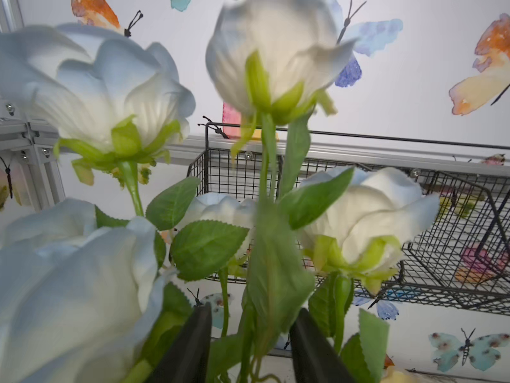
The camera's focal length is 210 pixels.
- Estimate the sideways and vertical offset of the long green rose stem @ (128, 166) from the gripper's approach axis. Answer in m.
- Left: 0.063 m and up: 0.050 m
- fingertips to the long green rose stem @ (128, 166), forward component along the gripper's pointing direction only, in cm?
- 4.4 cm
